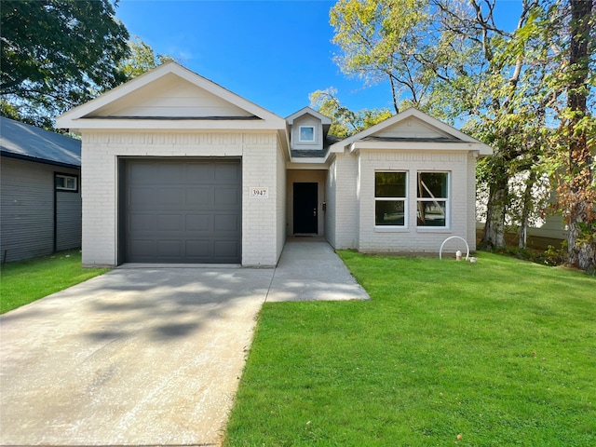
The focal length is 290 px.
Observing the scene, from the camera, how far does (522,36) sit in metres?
7.57

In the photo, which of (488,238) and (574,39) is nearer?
(574,39)

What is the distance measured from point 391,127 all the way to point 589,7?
17.3 ft

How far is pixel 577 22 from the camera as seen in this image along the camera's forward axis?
7.00 m

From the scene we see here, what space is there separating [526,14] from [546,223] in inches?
324

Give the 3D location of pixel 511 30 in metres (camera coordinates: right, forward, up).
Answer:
(8.52, 11.50, 7.70)

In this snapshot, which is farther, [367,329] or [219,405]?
[367,329]

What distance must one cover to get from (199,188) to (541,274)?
28.1 feet

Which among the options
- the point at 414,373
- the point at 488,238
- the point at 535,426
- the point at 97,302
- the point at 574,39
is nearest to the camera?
the point at 535,426

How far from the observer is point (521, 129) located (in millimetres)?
9148

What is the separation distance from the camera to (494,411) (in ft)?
6.93

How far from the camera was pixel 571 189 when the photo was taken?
7684 millimetres

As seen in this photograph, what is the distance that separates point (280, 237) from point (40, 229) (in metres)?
7.43

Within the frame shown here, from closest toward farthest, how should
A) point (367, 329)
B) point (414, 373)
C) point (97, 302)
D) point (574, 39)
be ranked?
point (414, 373) < point (367, 329) < point (97, 302) < point (574, 39)

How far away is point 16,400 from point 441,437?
10.5 feet

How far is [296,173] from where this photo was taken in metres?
13.7

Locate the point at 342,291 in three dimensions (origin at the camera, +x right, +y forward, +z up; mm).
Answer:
(800, 5215, -1221)

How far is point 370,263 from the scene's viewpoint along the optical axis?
7.61 m

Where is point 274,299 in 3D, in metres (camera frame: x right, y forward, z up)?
(-0.39, 4.76, -1.25)

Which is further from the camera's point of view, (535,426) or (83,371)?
(83,371)

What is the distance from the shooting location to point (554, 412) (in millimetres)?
2105

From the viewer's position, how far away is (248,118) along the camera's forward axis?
707cm

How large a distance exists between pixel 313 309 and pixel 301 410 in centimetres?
211
